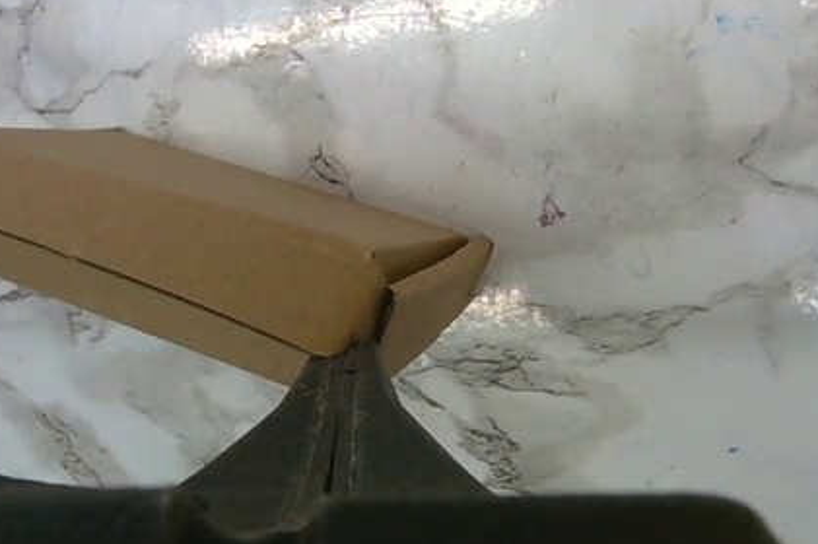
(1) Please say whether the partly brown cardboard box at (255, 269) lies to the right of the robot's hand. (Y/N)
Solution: N
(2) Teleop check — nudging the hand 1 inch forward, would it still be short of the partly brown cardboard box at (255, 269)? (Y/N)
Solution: N
